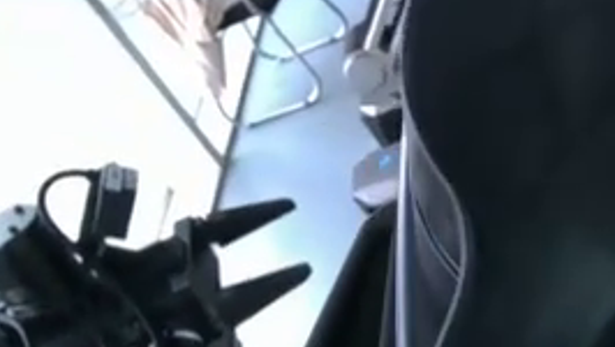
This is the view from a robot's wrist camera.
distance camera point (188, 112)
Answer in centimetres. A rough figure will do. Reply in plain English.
The range from the camera to point (188, 112) is 315 cm.
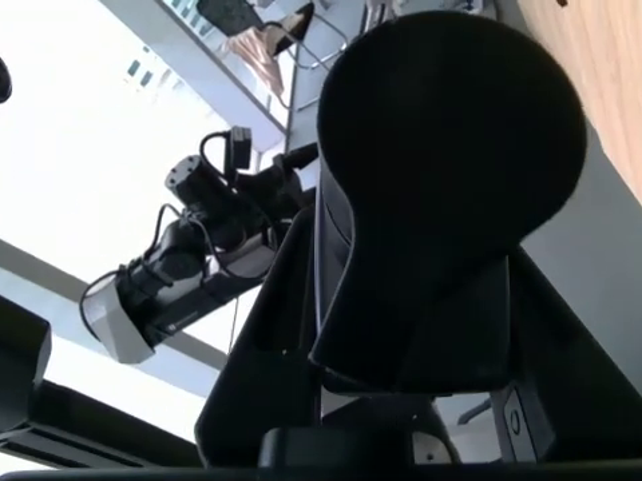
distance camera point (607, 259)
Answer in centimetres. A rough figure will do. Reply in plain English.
The range from the camera to point (607, 259) is 117 cm.
